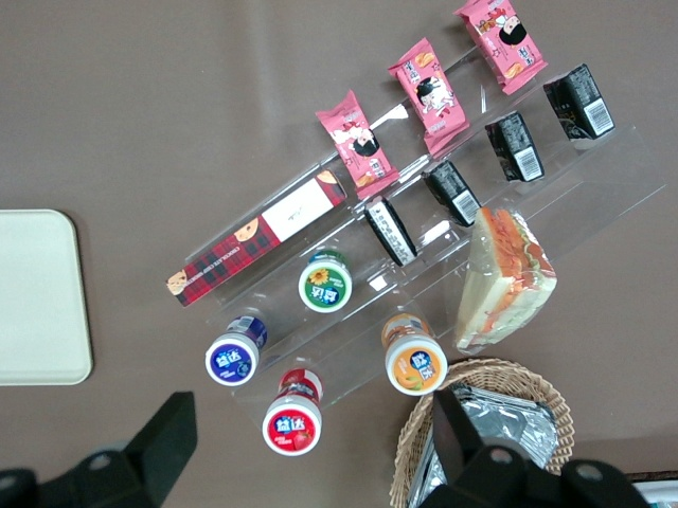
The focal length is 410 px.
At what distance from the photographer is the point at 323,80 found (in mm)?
545

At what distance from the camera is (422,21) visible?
1.741 ft

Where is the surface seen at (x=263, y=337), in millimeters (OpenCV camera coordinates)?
(-98, 101, 500)

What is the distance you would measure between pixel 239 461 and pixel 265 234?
1.315ft

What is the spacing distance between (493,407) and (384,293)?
0.21 metres

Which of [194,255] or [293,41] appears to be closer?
[293,41]

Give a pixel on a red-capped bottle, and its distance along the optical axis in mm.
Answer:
(292, 421), 379 mm

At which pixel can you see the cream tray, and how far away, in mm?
(37, 297), 598 mm

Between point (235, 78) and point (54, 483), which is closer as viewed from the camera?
point (54, 483)

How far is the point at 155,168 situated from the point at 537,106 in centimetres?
53.0

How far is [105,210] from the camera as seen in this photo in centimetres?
57.8

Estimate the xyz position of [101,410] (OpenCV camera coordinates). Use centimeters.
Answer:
(-37.8, 24.3, 63.1)

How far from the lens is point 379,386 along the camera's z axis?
0.62 m

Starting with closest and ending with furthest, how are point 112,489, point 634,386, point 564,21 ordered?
point 112,489, point 564,21, point 634,386

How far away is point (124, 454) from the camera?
0.333 ft

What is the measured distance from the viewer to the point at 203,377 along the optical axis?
619mm

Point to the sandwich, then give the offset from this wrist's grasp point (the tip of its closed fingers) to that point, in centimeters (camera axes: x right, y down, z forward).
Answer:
(503,282), offset (14.1, -3.1, 18.0)

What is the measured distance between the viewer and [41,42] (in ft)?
1.78

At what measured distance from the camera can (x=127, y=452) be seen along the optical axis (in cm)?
10.4

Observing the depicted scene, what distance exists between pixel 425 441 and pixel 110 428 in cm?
48.6
